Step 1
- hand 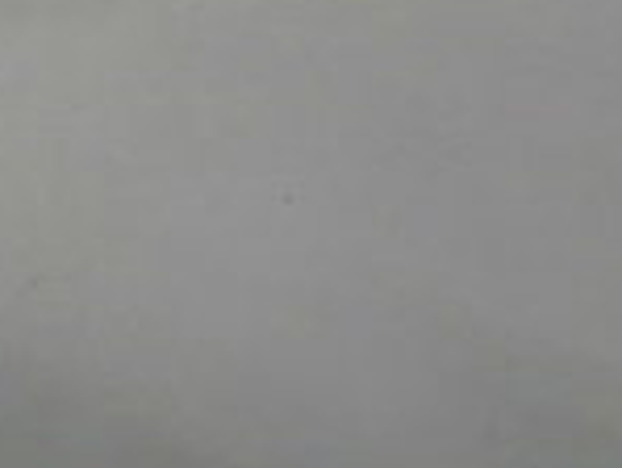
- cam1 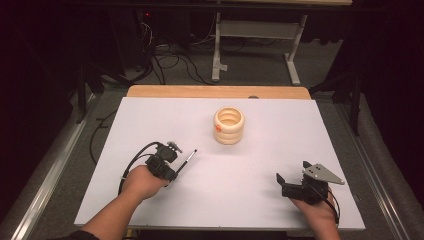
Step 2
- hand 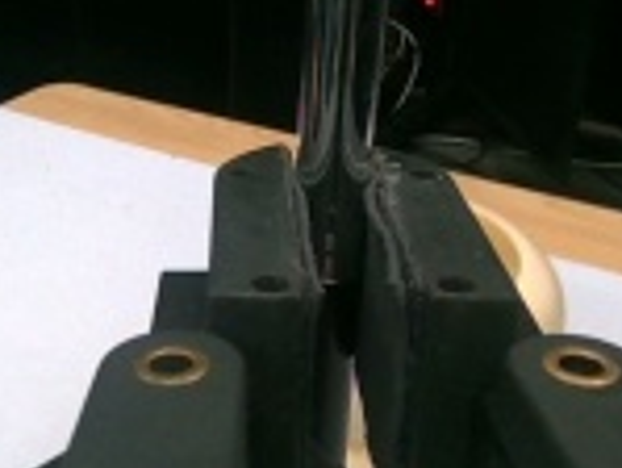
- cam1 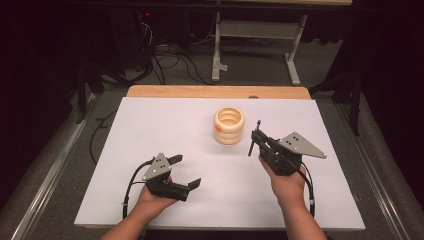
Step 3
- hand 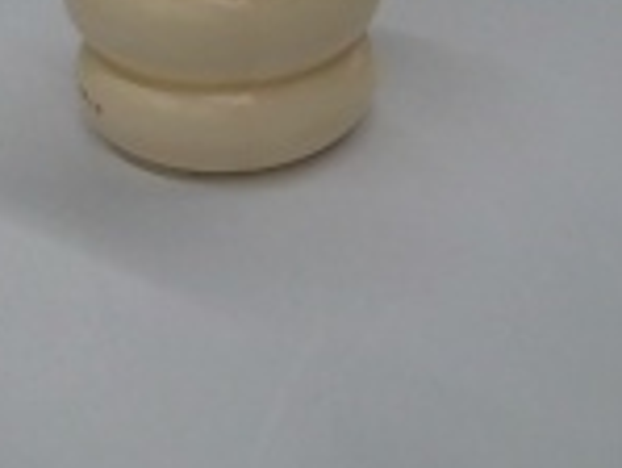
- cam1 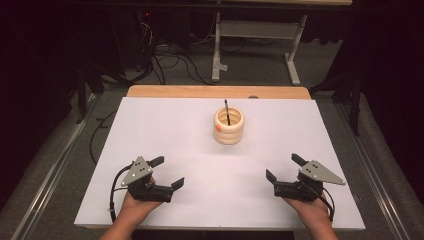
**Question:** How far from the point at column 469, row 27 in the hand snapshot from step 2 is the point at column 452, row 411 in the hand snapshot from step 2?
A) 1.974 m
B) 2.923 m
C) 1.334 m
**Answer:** A

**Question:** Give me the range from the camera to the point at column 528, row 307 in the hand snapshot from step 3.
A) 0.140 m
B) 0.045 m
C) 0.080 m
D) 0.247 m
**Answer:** D

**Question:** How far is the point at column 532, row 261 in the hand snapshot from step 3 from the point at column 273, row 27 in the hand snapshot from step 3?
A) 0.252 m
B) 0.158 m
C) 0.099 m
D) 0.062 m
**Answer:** C

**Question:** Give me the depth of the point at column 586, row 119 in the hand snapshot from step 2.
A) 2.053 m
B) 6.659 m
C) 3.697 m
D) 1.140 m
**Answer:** A

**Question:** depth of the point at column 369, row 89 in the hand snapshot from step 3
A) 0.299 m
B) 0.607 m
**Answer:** A

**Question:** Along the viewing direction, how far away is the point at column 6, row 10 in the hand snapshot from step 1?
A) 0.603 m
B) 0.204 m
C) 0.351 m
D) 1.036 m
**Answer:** B

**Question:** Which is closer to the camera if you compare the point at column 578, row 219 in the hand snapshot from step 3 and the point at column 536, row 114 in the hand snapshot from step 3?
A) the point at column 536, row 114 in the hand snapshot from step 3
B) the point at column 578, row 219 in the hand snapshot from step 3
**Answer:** B

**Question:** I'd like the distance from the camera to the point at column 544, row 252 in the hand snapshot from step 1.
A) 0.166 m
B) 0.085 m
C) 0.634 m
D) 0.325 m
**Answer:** A

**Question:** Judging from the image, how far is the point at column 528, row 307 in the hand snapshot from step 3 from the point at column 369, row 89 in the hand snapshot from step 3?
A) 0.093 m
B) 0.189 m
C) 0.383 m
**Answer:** A

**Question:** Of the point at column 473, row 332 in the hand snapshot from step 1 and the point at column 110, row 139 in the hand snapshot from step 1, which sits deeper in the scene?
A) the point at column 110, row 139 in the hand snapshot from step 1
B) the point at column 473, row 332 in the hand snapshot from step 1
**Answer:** A

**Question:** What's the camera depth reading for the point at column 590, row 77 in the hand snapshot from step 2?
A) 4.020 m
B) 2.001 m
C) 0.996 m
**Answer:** B

